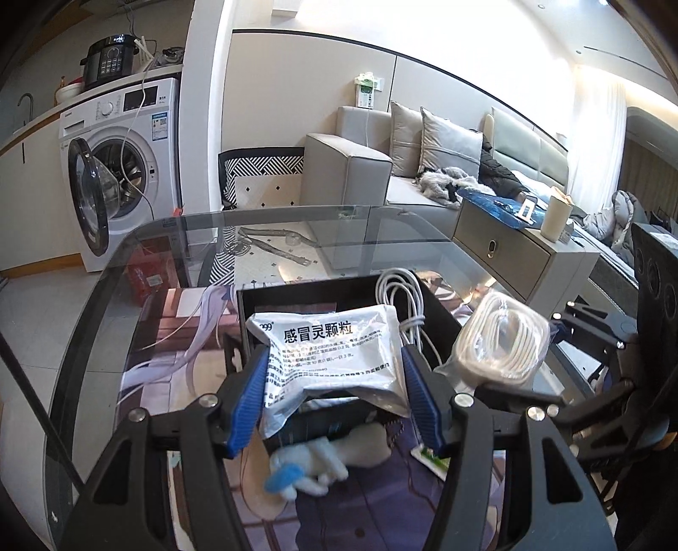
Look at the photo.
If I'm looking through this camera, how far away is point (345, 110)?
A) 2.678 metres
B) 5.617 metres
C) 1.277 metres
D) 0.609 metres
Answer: C) 1.277 metres
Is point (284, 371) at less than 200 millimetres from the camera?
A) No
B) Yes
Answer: B) Yes
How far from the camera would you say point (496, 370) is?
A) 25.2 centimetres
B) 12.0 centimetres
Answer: B) 12.0 centimetres
